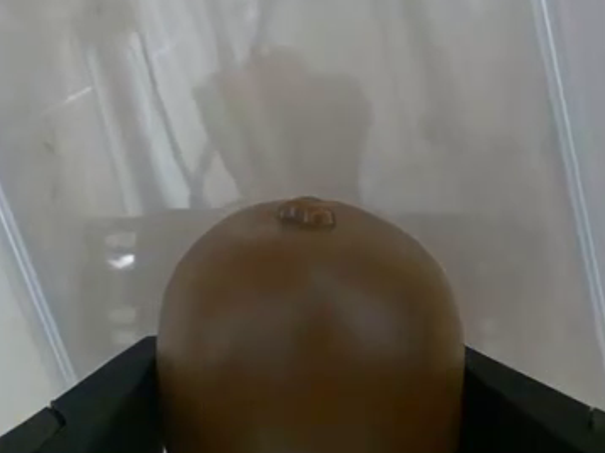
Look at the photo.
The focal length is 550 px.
In the wrist camera image, the vertical offset of the brown produce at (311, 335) from the gripper's pointing line is 2.0 cm up.
Measured sideways from the fingers, the position of the brown produce is 0.3 cm to the left.
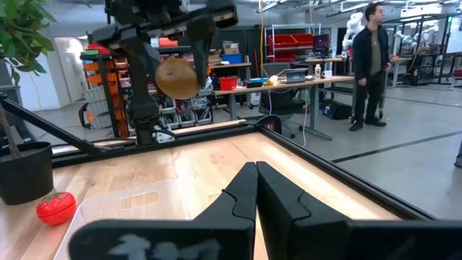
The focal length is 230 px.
In the wrist camera image, the vertical offset of the brown kiwi from the gripper's pointing line is 0.9 cm up.
Measured sideways from the fingers, the position of the brown kiwi is 8.0 cm to the left.
